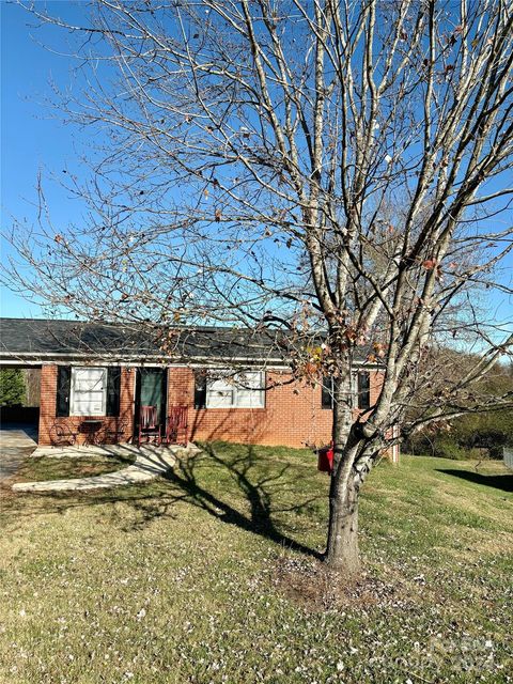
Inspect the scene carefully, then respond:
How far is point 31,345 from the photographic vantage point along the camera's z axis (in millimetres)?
14523

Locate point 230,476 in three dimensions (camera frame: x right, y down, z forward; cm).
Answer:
(-58, 299, 1131)

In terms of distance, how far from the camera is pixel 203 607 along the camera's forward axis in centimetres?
493

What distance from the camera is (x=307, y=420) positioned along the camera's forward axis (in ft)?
53.2

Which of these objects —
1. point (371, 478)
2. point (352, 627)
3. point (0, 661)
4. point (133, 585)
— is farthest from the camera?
point (371, 478)

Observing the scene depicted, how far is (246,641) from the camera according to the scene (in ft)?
14.0

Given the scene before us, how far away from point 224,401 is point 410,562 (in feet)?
31.6

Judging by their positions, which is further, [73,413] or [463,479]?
[463,479]

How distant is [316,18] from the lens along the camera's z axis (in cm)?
560

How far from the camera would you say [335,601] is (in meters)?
5.16

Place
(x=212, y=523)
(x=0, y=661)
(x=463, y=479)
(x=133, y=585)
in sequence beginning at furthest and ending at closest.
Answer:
(x=463, y=479) > (x=212, y=523) > (x=133, y=585) > (x=0, y=661)

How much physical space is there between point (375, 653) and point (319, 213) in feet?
15.3

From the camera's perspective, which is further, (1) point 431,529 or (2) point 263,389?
(1) point 431,529

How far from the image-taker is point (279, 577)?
19.0ft

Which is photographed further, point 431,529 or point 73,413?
point 73,413

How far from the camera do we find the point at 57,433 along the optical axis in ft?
47.1

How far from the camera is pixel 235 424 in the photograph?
15766 mm

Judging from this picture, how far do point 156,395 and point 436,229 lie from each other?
40.7ft

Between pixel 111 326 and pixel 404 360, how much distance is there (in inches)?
125

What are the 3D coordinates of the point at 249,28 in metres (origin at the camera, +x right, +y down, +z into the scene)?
(-0.07, -3.01, 4.87)

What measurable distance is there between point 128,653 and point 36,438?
13309 mm

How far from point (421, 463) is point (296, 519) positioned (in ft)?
43.7

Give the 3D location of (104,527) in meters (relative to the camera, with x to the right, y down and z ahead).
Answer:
(-2.25, 2.74, 7.50)
